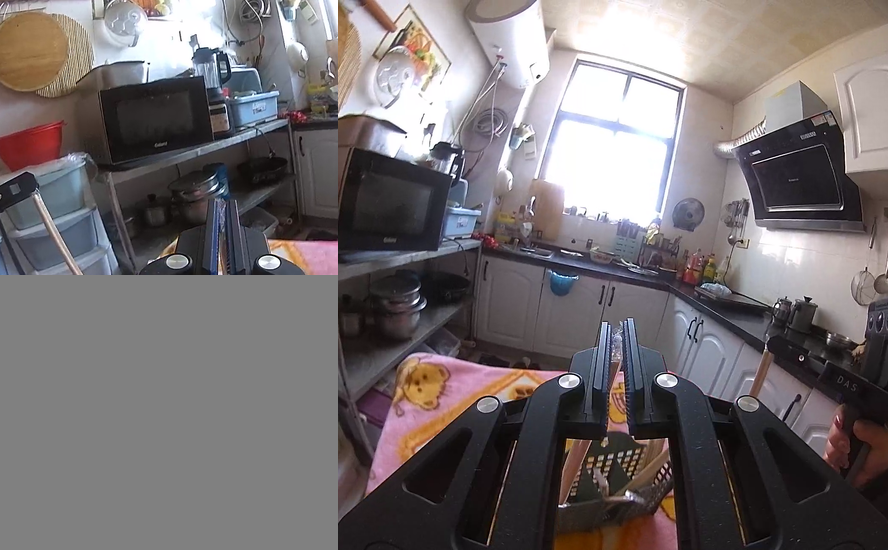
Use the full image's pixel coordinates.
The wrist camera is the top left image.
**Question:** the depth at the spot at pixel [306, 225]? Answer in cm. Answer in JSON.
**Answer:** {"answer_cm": 155.3}

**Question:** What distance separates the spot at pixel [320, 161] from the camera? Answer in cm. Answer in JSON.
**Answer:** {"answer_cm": 143.3}

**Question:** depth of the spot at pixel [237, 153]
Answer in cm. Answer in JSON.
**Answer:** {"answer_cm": 179.4}

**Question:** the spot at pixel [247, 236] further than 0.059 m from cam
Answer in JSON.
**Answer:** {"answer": true}

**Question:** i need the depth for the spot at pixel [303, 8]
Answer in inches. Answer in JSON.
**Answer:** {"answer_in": 69.6}

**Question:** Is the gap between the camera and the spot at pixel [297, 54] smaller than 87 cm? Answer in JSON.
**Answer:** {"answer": false}

